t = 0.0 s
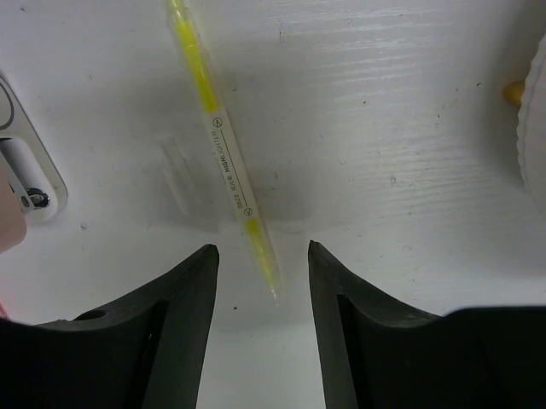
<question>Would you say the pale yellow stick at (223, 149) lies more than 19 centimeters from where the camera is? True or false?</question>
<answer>False</answer>
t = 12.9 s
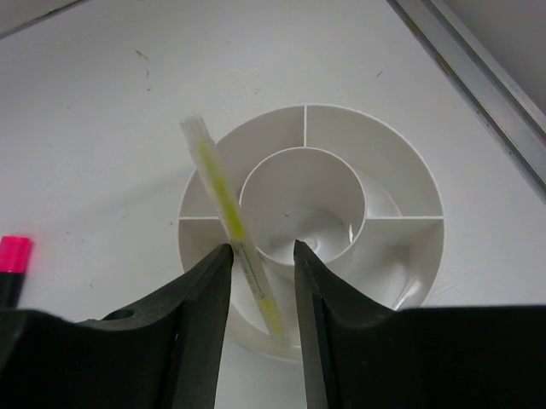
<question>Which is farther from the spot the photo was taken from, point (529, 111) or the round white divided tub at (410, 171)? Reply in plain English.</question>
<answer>Point (529, 111) is the farther one.</answer>
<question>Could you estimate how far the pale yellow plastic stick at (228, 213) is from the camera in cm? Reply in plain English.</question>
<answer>The pale yellow plastic stick at (228, 213) sits about 16.2 centimeters away.</answer>
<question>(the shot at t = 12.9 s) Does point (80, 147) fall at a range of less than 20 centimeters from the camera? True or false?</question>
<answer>False</answer>
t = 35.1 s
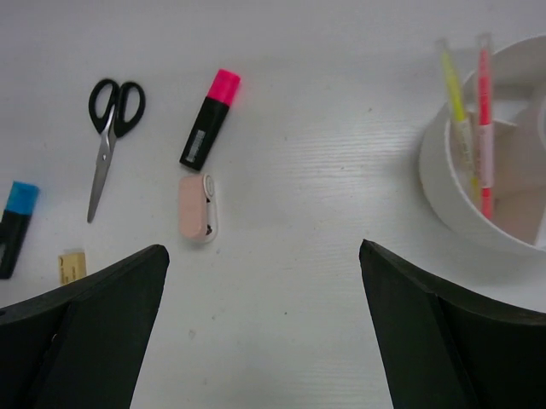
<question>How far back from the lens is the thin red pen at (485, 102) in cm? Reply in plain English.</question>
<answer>Depth: 21.0 centimeters.</answer>
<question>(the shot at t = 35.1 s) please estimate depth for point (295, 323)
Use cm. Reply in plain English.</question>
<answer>I'd say 31.5 centimeters.</answer>
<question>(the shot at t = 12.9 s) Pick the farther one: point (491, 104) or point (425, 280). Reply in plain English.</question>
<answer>point (491, 104)</answer>
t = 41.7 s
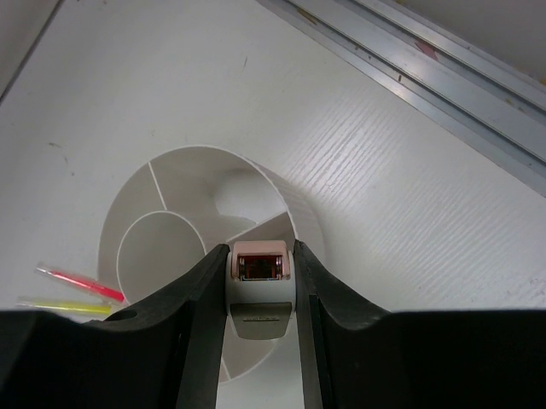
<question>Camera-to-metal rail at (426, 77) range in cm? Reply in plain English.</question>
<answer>It's about 27.1 centimeters away.</answer>
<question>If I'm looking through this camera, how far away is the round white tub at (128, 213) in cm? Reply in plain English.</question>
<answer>Depth: 24.1 centimeters.</answer>
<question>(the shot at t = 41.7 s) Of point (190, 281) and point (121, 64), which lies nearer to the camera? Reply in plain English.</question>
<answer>Looks like point (190, 281).</answer>
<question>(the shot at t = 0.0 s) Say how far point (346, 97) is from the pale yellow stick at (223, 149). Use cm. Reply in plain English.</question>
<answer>It comes to 5.3 centimeters.</answer>
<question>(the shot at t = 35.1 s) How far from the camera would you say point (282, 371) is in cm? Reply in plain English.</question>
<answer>31.1 centimeters or so.</answer>
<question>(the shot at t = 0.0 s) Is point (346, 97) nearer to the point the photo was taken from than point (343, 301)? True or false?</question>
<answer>False</answer>
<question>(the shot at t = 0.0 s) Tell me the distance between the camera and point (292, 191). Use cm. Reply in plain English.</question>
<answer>Close to 15.0 centimeters.</answer>
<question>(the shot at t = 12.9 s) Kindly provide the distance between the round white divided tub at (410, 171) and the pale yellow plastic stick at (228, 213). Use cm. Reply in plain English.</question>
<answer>About 11.7 centimeters.</answer>
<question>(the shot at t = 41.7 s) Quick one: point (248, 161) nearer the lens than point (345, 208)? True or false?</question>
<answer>True</answer>
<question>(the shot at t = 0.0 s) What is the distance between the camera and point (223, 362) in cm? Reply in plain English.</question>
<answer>It's 21.6 centimeters away.</answer>
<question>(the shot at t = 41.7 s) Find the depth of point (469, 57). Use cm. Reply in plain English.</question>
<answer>I'd estimate 26.4 centimeters.</answer>
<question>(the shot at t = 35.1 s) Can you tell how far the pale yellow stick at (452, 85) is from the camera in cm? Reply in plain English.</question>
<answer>The depth is 21.1 centimeters.</answer>
